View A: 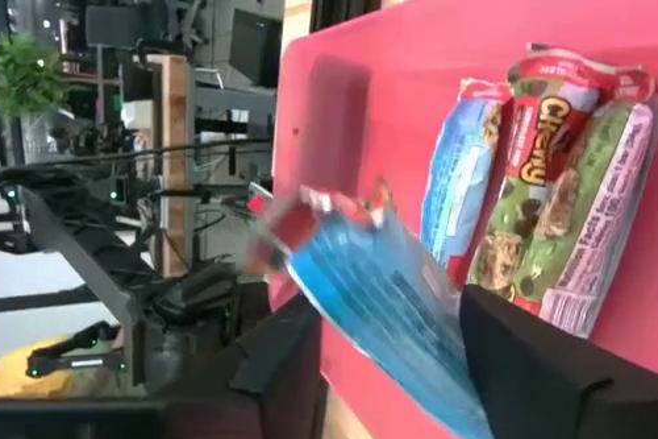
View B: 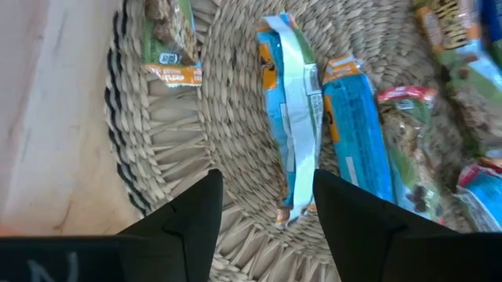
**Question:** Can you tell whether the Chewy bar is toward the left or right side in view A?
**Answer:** Right.

